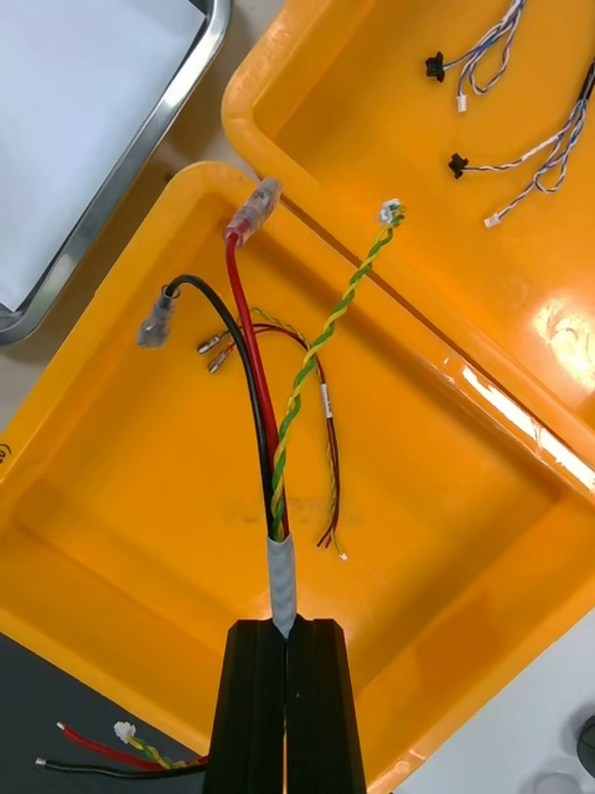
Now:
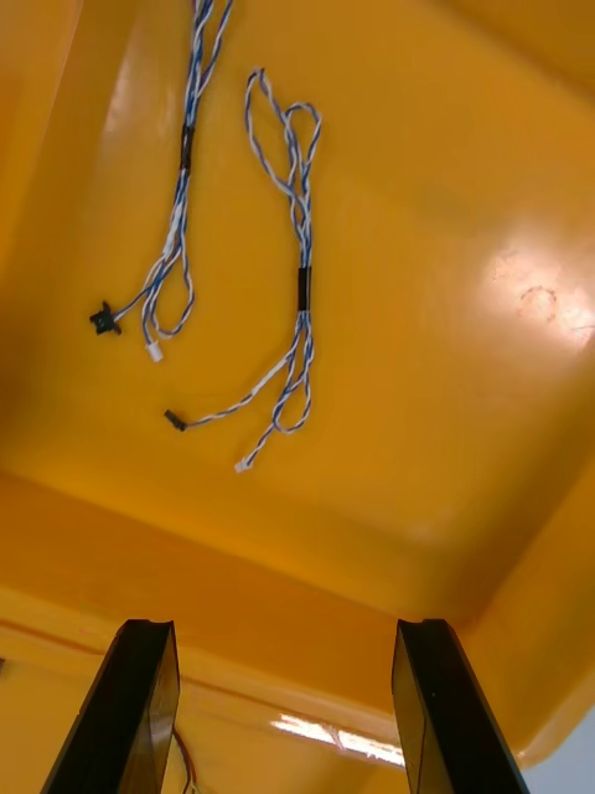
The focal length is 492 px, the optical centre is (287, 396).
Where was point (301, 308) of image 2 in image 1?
[582, 97]
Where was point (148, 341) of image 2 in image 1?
[458, 94]
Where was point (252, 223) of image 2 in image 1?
[568, 18]
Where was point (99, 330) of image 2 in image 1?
[428, 73]
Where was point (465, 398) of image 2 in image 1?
out of view
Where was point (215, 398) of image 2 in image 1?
[490, 158]
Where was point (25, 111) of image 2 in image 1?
out of view
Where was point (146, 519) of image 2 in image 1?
[398, 252]
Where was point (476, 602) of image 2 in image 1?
out of view
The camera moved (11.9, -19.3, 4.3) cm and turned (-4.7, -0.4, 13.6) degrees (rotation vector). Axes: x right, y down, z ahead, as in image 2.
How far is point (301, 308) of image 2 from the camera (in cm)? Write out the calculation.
Same point in image 1: (582, 97)
Lens distortion: small
Corrected for the turn = (582, 97) rotated by (4.7, 0.4, -13.6) degrees = (516, -30)
Shift in y = -30 − 308 = -338 px
Pixels from centre = -30 − 396 = -426 px
Depth = (focal length × move down − pixels from centre × move ahead) ÷ shift = (492 × (-19.3) − (-426) × 4.3) ÷ (-338) = (-9495.6 − (-1831.8)) ÷ (-338) = -7663.8 ÷ (-338) = 22.7 cm
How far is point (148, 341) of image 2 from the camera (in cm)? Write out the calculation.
Same point in image 1: (458, 94)
Lens distortion: small
Corrected for the turn = (458, 94) rotated by (4.7, 0.4, -13.6) degrees = (387, 0)
Shift in y = 0 − 341 = -341 px
Pixels from centre = 0 − 396 = -396 px
Depth = (focal length × move down − pixels from centre × move ahead) ÷ shift = (492 × (-19.3) − (-396) × 4.3) ÷ (-341) = (-9495.6 − (-1702.8)) ÷ (-341) = -7792.8 ÷ (-341) = 22.9 cm
